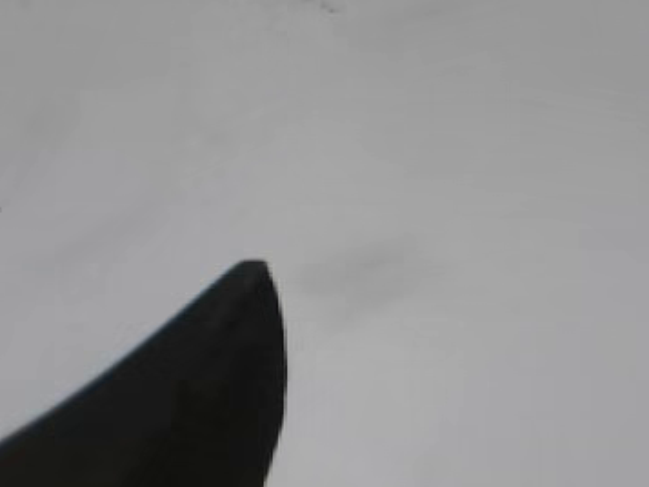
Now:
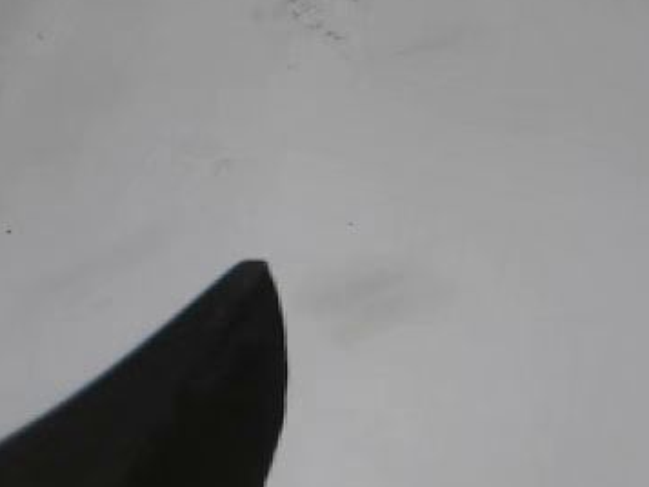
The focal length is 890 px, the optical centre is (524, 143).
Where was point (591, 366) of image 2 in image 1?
[588, 349]
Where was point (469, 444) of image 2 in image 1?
[466, 428]
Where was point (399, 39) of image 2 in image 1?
[392, 10]
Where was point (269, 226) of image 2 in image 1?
[262, 205]
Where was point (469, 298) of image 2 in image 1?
[465, 280]
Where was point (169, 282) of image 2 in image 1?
[162, 262]
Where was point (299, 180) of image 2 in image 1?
[291, 158]
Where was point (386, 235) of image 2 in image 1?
[381, 215]
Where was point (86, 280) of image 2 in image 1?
[77, 260]
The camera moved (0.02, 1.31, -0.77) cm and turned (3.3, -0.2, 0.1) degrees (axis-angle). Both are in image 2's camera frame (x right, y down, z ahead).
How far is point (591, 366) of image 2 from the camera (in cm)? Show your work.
In image 1: (588, 349)
Lens distortion: small
With the camera's turn undone = (588, 349) rotated by (-3.3, 0.2, -0.1) degrees = (593, 404)
Parallax in y = 404 − 366 = 38 px
Pixels from centre = 404 − 143 = 261 px
Depth = (focal length × move down − pixels from centre × move ahead) ÷ parallax = (890 × 1.31 − 261 × (-0.77)) ÷ 38 = (1165.9 − (-200.97)) ÷ 38 = 1366.87 ÷ 38 = 36.0 cm
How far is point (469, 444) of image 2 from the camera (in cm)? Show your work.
In image 1: (466, 428)
Lens distortion: small
With the camera's turn undone = (466, 428) rotated by (-3.3, 0.2, -0.1) degrees = (469, 486)
Parallax in y = 486 − 444 = 42 px
Pixels from centre = 486 − 143 = 343 px
Depth = (focal length × move down − pixels from centre × move ahead) ÷ parallax = (890 × 1.31 − 343 × (-0.77)) ÷ 42 = (1165.9 − (-264.11)) ÷ 42 = 1430.01 ÷ 42 = 34.0 cm
